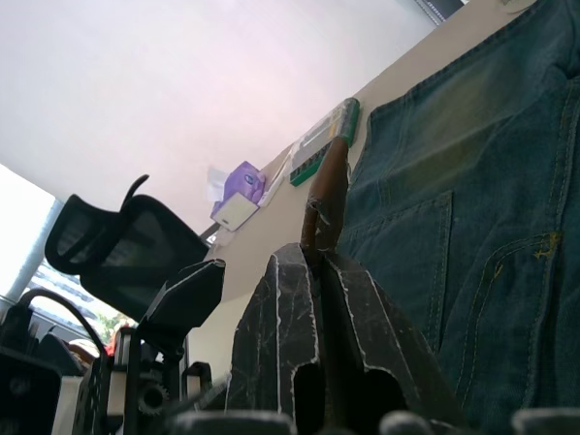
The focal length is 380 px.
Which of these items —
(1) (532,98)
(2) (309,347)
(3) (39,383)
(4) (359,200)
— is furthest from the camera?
(4) (359,200)

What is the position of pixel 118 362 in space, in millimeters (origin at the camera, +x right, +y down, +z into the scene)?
(-80, 68, 176)

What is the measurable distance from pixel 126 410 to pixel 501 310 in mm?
202

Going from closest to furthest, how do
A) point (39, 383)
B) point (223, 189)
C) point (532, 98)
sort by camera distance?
point (39, 383) → point (532, 98) → point (223, 189)

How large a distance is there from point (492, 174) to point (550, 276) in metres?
0.10

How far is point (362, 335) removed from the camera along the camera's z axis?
63 millimetres

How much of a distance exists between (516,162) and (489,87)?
0.12 m

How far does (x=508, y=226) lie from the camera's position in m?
0.25

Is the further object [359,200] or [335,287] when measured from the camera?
[359,200]

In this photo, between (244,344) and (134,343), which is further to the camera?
(134,343)

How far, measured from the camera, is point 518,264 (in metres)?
0.23

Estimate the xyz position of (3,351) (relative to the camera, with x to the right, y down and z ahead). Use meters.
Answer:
(-0.120, 0.056, 0.156)

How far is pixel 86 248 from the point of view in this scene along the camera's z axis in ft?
3.74

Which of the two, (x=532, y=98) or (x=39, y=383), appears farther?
(x=532, y=98)

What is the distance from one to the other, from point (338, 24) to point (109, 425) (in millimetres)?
838

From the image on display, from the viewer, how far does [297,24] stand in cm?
83.0

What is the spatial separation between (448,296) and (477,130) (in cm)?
16.1

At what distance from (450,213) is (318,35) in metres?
0.67

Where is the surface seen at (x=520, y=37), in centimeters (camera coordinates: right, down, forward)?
(21.9, -17.2, 35.6)

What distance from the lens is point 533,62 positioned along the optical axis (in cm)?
31.4

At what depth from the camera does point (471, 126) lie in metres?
0.35

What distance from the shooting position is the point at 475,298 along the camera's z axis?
0.24m

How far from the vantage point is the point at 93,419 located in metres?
0.15
